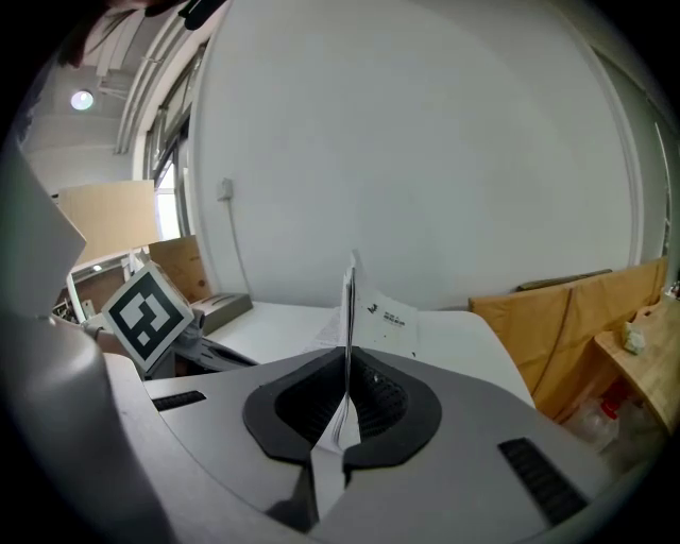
Length of the straight line joining the spot at (245, 277) and the spot at (346, 213)? Use cm. Say it as you would aloud. fifty-seven centimetres
Looking at this photo, what's the depth of the spot at (346, 213)? Use cm. Say it as you would aloud. forty-six centimetres
what depth is the spot at (447, 261) at
Use cm. Say it as you would aloud. forty centimetres
what is distance of the spot at (346, 196) to the camera
Use cm. Say it as you would aloud. forty-four centimetres
For this image, determine the depth of the spot at (270, 344). Use cm. Say it as you would aloud. twenty-eight centimetres
